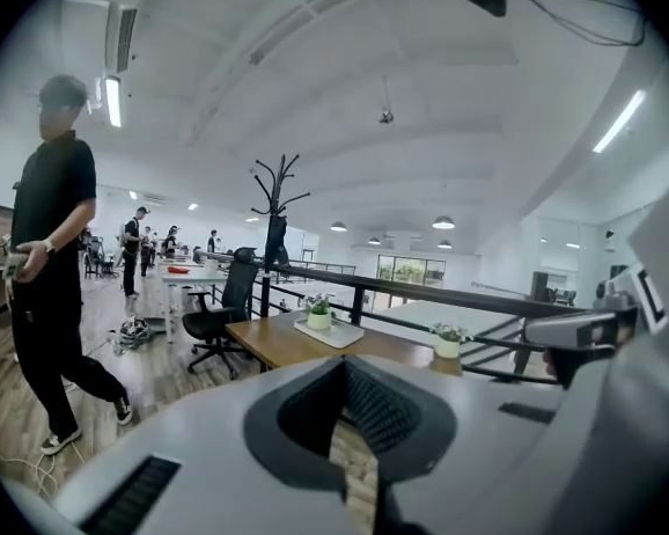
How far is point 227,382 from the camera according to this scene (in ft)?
3.959

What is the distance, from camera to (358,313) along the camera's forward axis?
1124 mm

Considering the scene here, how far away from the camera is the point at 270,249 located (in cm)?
94.5

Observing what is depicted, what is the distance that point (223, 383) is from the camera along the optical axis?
1.180 meters

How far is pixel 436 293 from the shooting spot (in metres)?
0.853

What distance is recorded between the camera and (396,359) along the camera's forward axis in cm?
64.8

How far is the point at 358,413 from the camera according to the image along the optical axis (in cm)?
7.9

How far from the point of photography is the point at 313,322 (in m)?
0.863
